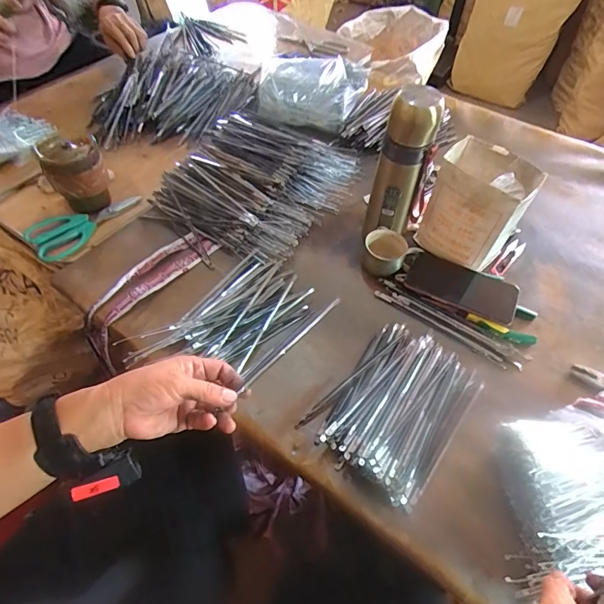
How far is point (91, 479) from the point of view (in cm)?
37.5

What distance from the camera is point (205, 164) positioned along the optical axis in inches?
26.87

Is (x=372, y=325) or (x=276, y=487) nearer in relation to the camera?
(x=372, y=325)

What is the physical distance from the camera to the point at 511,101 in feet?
6.826

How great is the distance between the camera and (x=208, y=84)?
2.735 feet

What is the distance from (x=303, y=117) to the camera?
2.641 feet

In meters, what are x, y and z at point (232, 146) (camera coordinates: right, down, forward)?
(-0.116, -0.261, 0.682)

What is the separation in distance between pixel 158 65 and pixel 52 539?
0.867 m

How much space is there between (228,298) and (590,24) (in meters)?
2.376

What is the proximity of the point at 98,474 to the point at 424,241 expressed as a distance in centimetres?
55.0

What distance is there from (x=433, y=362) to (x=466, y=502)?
0.159 meters

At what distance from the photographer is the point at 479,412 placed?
501 mm

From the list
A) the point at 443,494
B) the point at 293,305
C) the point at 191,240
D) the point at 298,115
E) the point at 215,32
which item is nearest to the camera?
the point at 443,494

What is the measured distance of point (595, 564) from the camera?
0.359 m

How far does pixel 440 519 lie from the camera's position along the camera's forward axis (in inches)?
16.94

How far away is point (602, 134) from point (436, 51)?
121.6cm

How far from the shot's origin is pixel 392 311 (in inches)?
23.21

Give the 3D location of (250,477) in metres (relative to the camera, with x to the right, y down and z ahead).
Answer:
(-0.107, 0.367, 0.851)

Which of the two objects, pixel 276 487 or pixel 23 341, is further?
pixel 276 487

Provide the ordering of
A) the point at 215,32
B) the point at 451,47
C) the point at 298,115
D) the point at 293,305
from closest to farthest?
1. the point at 293,305
2. the point at 298,115
3. the point at 215,32
4. the point at 451,47

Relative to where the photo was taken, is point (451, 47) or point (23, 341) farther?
point (451, 47)

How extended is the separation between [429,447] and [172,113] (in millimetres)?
740

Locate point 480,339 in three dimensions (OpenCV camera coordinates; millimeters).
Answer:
(248, 52, 567)
